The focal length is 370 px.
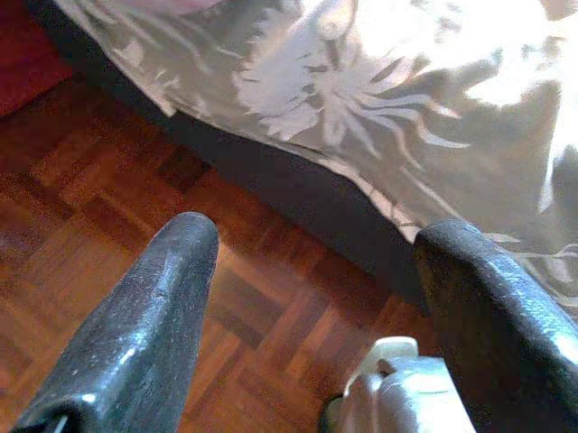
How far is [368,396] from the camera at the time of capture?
23.0cm

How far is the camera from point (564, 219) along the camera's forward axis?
238 millimetres

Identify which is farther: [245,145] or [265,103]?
[245,145]

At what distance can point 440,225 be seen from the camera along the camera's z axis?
0.095 meters

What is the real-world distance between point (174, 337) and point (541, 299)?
65mm

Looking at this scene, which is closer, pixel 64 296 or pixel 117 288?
pixel 117 288

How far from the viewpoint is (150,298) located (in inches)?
2.43

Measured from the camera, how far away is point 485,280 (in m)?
0.069

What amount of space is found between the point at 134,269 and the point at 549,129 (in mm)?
239

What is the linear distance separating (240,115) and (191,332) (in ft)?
0.995

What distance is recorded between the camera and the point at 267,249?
609 mm

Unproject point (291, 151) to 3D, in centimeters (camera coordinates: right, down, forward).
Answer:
(0.0, -6.8, 38.3)

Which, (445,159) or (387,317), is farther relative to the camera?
(387,317)

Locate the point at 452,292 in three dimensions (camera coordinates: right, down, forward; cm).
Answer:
(3.6, 1.7, 8.2)

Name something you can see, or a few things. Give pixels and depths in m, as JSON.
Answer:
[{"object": "wooden floor", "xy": [107, 226], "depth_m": 0.612}]

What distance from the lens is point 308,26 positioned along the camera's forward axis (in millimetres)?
247

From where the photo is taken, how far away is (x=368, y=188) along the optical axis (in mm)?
355
